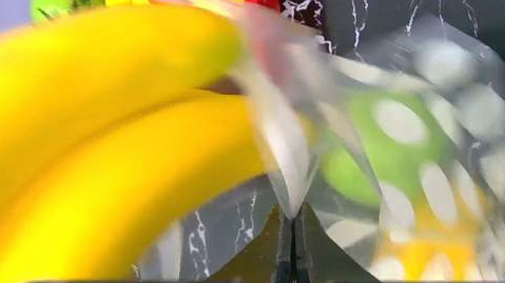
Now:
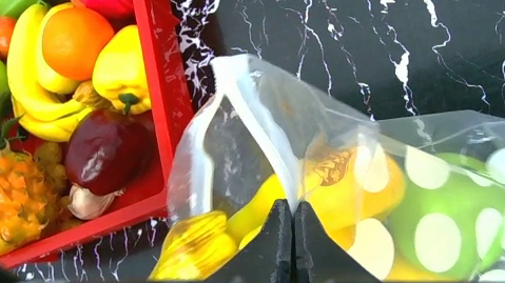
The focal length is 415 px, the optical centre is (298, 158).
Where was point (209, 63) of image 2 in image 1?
[308, 7]
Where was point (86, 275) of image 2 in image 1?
hidden
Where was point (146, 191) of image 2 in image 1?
hidden
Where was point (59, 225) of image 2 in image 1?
hidden
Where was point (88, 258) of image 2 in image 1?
hidden
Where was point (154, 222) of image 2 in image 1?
hidden
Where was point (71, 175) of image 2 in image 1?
hidden
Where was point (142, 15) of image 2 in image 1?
out of view
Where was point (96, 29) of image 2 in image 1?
out of view
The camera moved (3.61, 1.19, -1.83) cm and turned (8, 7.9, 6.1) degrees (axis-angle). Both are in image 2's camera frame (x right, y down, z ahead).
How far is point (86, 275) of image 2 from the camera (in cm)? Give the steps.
In image 1: hidden, so can't triangulate
Depth: about 47.0 cm
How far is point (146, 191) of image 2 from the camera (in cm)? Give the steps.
In image 1: hidden, so can't triangulate
Depth: about 44.9 cm
